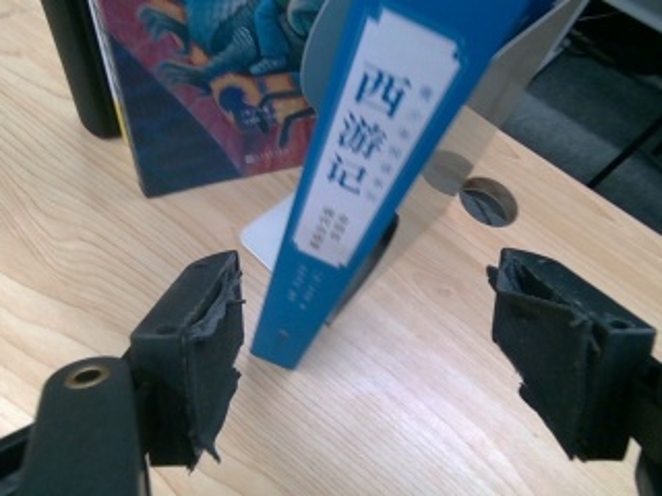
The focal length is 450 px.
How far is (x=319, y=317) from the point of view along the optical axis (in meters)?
0.187

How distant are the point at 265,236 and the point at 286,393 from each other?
10.1cm

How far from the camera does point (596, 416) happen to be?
70 mm

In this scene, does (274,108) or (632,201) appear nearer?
(274,108)

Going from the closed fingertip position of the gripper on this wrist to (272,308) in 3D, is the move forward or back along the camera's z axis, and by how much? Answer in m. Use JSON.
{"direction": "forward", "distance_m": 0.082}

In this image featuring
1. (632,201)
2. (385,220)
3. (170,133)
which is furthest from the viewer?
(632,201)

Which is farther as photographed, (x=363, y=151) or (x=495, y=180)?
(x=495, y=180)

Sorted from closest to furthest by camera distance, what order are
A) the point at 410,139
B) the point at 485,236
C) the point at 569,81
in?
the point at 410,139
the point at 485,236
the point at 569,81

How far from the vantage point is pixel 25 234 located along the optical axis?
26.5 centimetres

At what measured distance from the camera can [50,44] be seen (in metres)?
0.352

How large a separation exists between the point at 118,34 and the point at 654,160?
169.1 cm

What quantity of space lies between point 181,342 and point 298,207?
0.248 feet

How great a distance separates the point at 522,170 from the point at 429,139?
0.311 metres

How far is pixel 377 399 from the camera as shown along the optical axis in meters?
0.254

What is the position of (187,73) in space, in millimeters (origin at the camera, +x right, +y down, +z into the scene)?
(-77, -93, 240)

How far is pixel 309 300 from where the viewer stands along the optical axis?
178 millimetres

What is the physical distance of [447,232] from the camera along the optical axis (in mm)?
328

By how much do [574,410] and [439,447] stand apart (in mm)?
194

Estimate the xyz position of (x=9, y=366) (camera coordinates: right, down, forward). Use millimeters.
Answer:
(-163, 60, 226)

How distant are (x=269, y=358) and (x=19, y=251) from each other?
0.520ft

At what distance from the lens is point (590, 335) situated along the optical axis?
0.069 metres

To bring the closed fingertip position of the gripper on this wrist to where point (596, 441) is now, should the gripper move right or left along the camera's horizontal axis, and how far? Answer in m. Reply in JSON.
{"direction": "right", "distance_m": 0.034}

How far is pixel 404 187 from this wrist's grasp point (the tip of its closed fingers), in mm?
26

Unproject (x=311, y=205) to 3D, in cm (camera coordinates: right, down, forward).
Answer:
(-0.6, -1.3, 13.4)

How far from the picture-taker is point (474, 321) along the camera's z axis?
0.961 feet

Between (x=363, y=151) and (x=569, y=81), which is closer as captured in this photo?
(x=363, y=151)

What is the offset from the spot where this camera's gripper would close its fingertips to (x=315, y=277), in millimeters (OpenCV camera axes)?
(-15, 4, 50)
